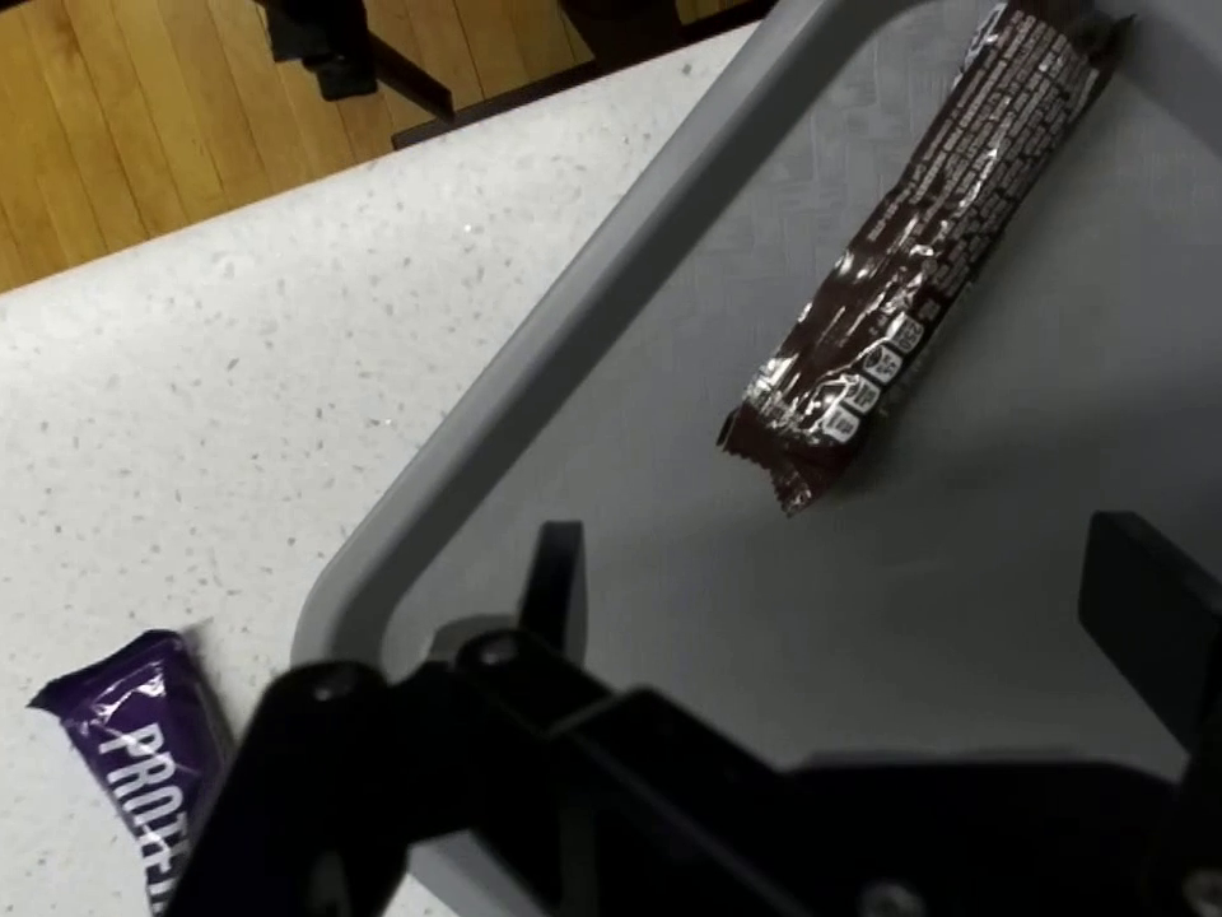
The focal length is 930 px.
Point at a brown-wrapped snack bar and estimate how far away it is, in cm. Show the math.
Position in the image: (919, 260)
Endpoints: (874, 209), (975, 277)
Apparent size = sqrt((975 - 874)^2 + (277 - 209)^2) = 122 px
Physical size ≈ 2.8 cm
Distance = focal length * physical size / apparent size = 930 * 2.8 / 122 = 21.3 cm
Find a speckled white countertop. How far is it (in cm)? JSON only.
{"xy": [157, 459], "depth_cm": 27.6}
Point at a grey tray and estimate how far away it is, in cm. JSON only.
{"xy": [588, 333], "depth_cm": 24.3}
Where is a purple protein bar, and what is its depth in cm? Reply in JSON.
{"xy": [141, 753], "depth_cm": 26.9}
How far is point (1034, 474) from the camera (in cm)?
24.6
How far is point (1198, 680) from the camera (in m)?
0.121
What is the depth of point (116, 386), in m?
0.274
